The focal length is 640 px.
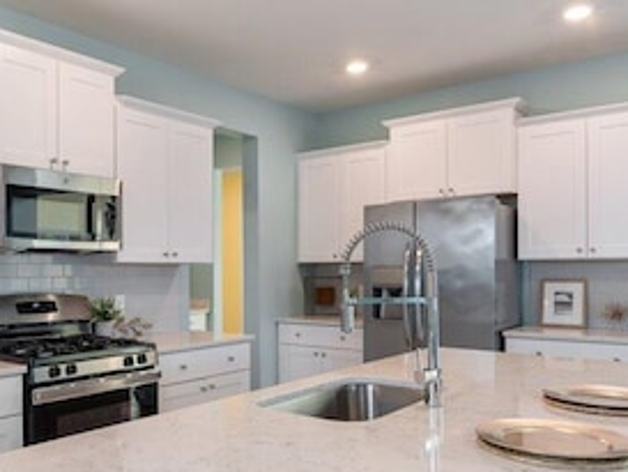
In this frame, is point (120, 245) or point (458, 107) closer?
point (120, 245)

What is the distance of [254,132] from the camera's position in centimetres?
527

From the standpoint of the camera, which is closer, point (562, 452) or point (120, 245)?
point (562, 452)

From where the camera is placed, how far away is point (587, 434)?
5.16 ft

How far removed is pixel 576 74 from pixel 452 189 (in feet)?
3.72

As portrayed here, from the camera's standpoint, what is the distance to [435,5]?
363cm

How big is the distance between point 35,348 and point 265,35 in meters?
2.30

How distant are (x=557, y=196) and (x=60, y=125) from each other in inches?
123

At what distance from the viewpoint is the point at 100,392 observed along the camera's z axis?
2897 millimetres

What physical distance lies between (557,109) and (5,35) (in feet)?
11.9

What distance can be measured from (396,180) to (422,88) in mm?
830

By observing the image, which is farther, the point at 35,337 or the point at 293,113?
the point at 293,113

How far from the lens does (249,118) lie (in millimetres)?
5241

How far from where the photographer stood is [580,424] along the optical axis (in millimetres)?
1676

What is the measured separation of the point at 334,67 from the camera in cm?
467

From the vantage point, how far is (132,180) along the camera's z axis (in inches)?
149

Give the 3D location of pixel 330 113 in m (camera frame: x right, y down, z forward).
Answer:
(0.11, -1.11, 5.98)

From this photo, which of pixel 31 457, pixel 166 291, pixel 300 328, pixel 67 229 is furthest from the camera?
pixel 300 328

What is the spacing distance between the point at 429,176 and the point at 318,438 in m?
3.53

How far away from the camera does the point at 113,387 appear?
2.95 metres

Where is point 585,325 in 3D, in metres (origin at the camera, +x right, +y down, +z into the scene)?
(1.78, 0.61, 4.56)

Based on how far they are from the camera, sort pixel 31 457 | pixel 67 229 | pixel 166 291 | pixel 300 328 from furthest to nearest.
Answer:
pixel 300 328 → pixel 166 291 → pixel 67 229 → pixel 31 457

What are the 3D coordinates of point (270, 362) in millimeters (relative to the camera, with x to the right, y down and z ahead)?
(-390, 1055, 5291)
